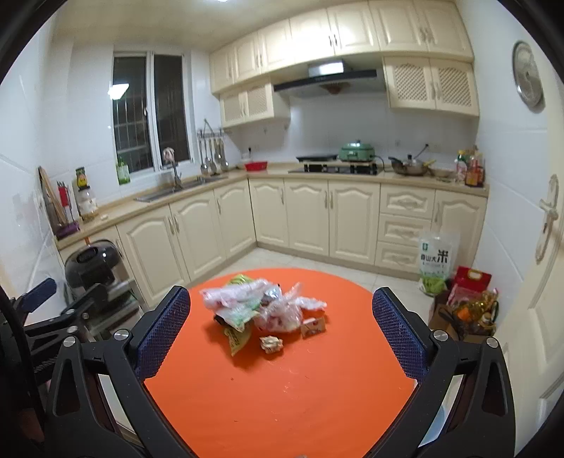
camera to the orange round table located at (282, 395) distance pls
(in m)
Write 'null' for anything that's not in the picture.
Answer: 0.27 m
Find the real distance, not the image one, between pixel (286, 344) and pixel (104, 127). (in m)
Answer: 2.08 m
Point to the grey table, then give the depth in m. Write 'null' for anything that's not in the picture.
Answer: null
